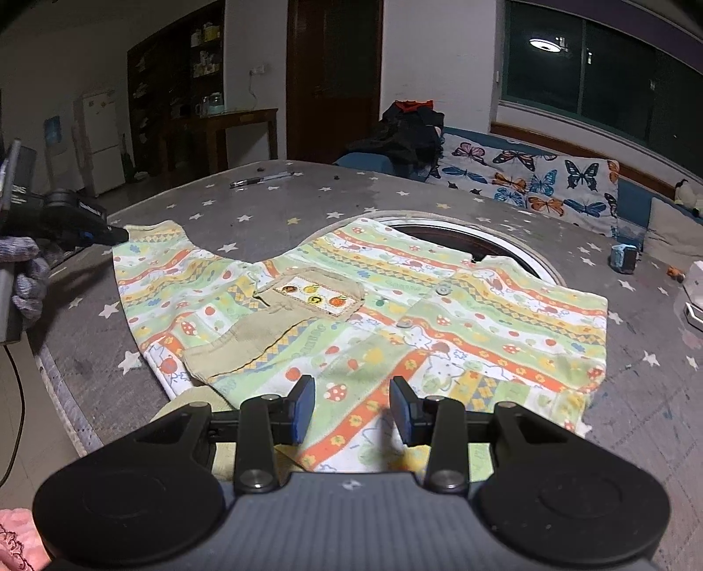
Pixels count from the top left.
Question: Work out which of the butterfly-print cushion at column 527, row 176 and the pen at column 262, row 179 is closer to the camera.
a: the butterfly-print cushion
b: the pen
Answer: b

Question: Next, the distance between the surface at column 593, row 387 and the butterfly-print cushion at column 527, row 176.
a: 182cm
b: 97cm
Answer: a

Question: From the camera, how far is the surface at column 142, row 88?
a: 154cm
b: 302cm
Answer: b

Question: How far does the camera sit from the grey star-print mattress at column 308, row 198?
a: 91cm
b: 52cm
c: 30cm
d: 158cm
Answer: b

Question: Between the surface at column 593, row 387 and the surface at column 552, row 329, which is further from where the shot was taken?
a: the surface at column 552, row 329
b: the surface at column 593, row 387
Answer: a

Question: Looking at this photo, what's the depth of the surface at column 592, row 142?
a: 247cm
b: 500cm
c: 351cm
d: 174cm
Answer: d

